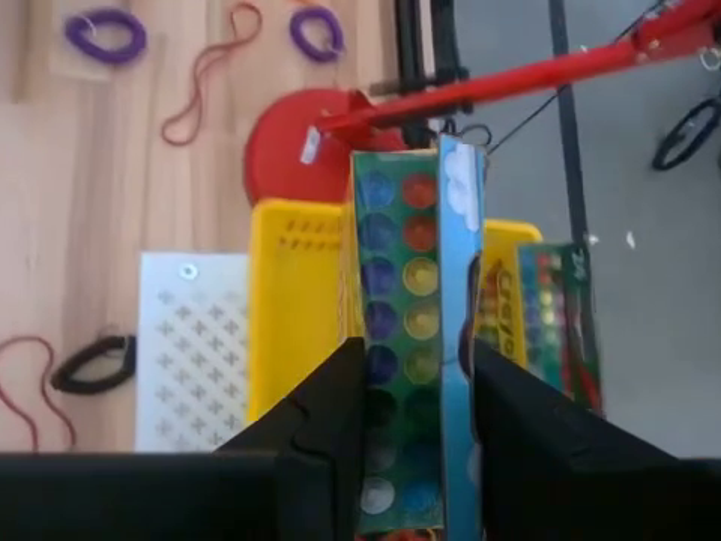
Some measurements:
At what distance from the camera does pixel column 562, row 59 appear? (Unit: cm) Digits only.
30.8

Which is the more distant of pixel column 717, row 319 and pixel column 167, row 143?
pixel column 717, row 319

In this picture, how far from the camera is pixel column 666, row 280? (Unit: cm) Digits only.
168.8

From where the camera stands, is pixel column 60, row 93 or pixel column 478, row 229 closer?
pixel column 478, row 229

Tell me the distance between pixel column 666, row 280 and pixel column 478, row 229. (Unit: cm) Digits only.
192.6

What's the depth to pixel column 329, row 229? (Unit: cm) Digits only.
24.2

